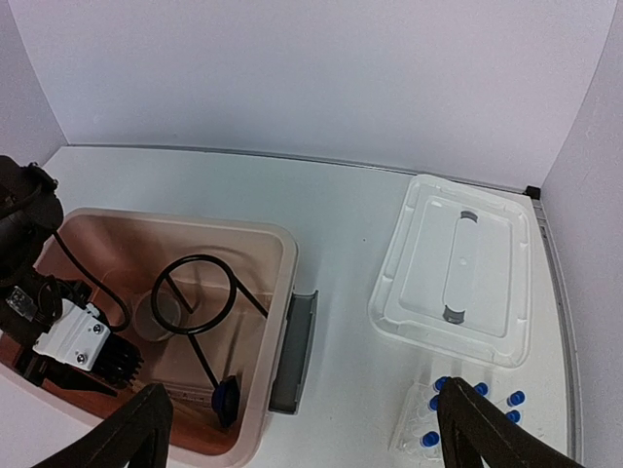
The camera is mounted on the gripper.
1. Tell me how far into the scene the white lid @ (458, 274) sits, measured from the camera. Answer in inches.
16.6
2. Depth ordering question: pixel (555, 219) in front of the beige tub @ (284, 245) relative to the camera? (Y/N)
N
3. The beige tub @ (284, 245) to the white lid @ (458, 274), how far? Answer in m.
0.267
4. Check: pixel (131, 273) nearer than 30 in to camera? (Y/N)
Y
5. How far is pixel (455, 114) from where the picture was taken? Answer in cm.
48.6
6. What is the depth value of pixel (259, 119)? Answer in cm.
58.5
